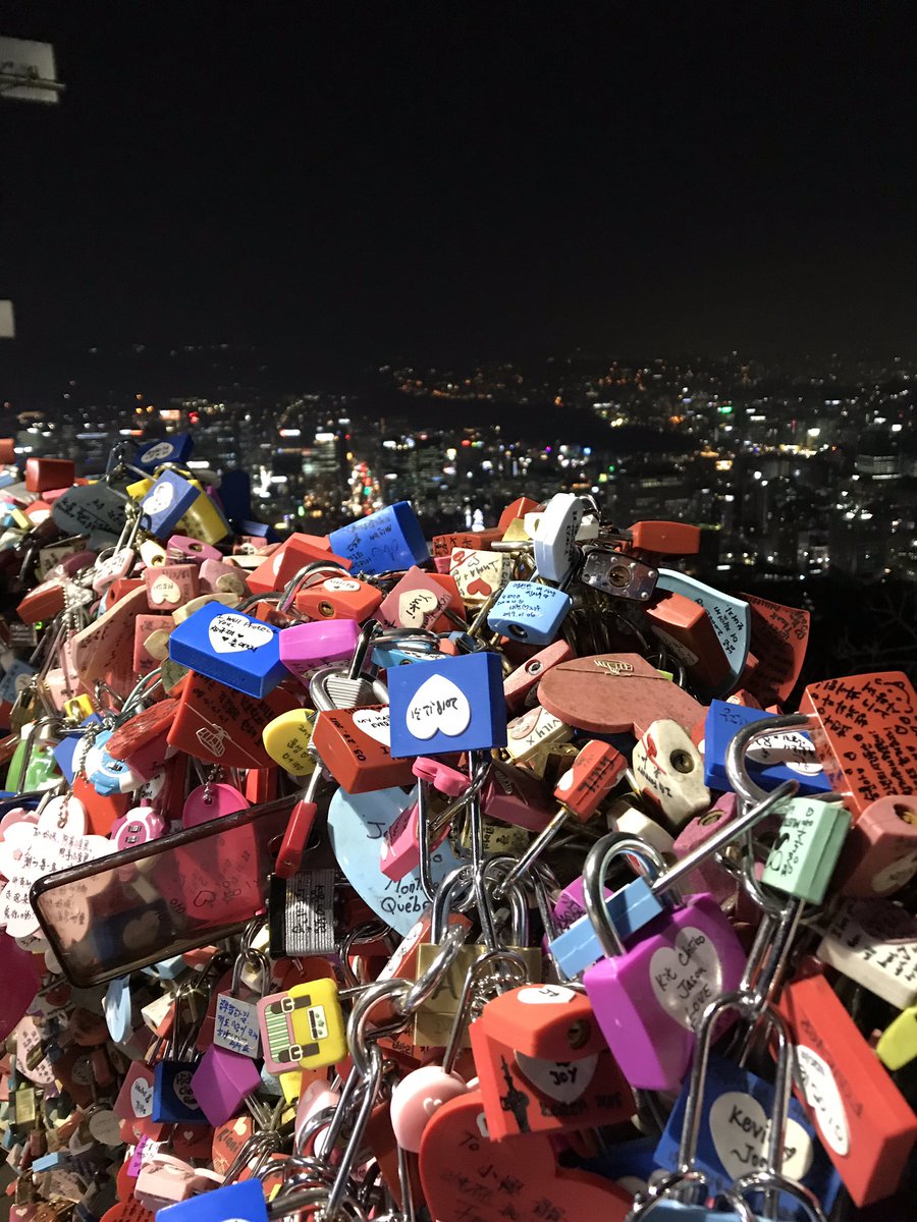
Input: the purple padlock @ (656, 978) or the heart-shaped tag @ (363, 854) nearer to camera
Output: the purple padlock
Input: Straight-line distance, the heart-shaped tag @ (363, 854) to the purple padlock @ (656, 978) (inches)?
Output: 6.1 in
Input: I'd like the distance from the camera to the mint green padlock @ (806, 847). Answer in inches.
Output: 11.2 in
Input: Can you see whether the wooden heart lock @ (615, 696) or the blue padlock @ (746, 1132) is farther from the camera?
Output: the wooden heart lock
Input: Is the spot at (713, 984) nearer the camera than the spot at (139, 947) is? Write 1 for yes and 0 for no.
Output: 1
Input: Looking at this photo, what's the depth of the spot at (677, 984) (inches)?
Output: 11.5 in
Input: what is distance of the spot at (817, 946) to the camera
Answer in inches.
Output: 11.8 in
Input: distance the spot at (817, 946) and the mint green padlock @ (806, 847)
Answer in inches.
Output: 1.4 in
